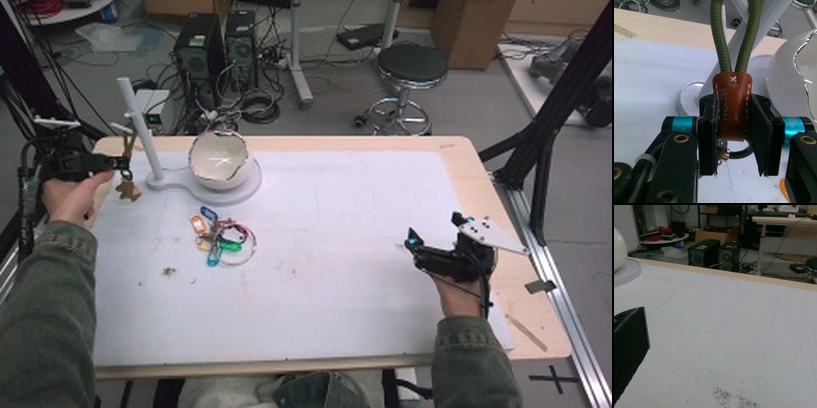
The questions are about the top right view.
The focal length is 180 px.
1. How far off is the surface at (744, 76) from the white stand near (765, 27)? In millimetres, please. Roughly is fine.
35 mm.
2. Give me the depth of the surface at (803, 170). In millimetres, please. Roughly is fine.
61 mm.
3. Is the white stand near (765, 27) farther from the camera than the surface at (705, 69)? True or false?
False.
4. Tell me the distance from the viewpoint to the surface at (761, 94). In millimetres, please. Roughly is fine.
269 mm.
